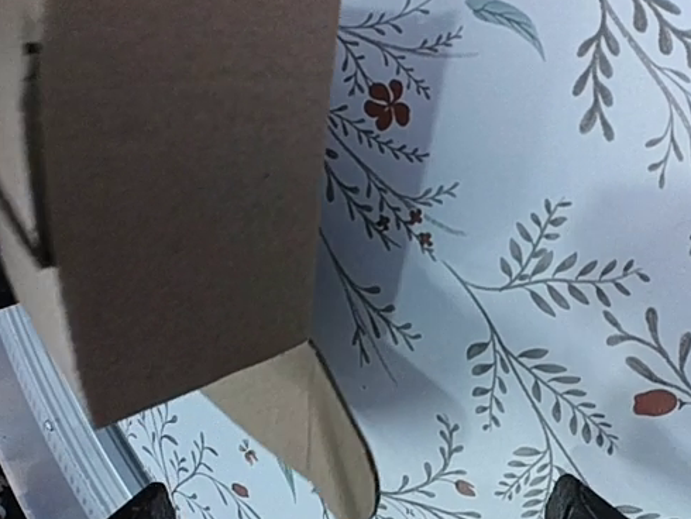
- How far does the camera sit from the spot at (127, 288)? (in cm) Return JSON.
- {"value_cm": 6.8}
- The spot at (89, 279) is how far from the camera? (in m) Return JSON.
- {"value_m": 0.063}
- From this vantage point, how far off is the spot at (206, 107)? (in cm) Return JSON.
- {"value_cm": 6.9}
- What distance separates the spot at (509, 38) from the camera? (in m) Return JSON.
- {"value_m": 0.103}
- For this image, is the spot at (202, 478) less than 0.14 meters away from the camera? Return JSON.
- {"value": false}
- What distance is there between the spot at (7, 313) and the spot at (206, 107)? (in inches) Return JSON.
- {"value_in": 16.6}
